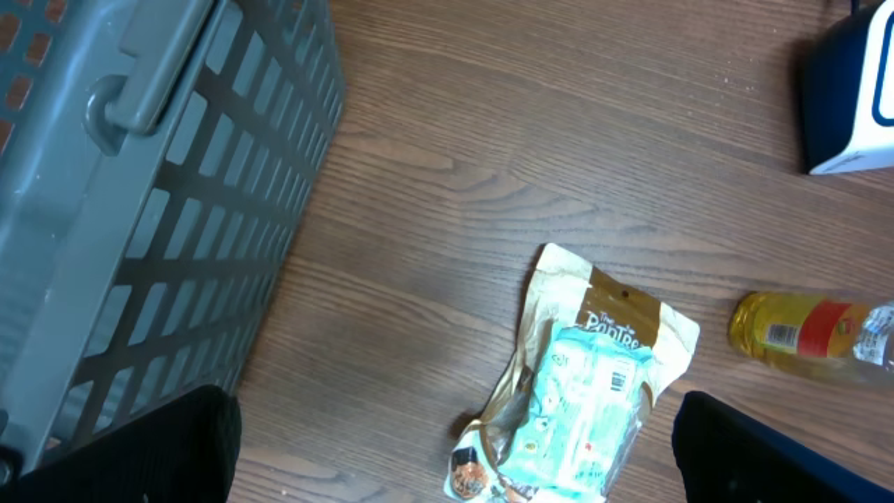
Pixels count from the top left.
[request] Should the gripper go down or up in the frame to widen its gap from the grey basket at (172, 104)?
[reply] Down
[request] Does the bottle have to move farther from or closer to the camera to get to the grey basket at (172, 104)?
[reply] Closer
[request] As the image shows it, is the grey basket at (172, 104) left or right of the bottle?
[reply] Left
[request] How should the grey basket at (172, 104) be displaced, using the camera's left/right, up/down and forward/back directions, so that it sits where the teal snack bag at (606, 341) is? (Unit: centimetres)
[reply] 20.7 cm right; 11.4 cm down; 20.9 cm forward
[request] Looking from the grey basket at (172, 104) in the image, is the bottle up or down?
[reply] Down
